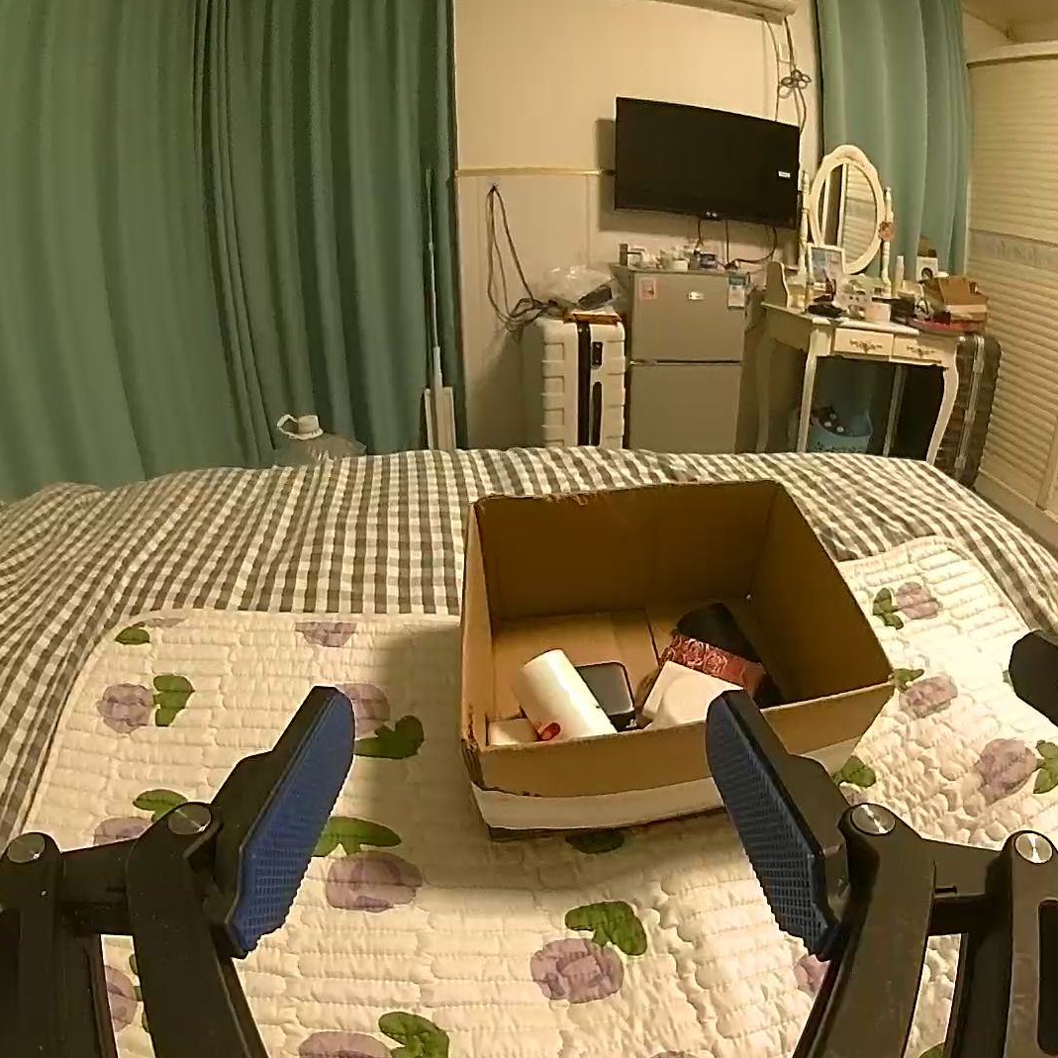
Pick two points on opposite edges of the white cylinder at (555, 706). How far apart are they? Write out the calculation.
True size ≈ 3.5 cm
Edge pixels: (531, 721), (587, 687)
Size in the image = √((587 − 531)² + (721 − 687)²) = 66 px
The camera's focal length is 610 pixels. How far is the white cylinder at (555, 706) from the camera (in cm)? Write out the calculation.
Depth = focal length × true size / size in the image = 610 × 3.5 / 66 = 32.3 cm
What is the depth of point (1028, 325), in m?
1.74
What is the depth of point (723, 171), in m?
1.88
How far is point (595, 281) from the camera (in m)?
1.78
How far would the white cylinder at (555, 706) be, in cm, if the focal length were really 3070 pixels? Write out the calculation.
Depth = focal length × true size / size in the image = 3070 × 3.5 / 66 = 162.8 cm
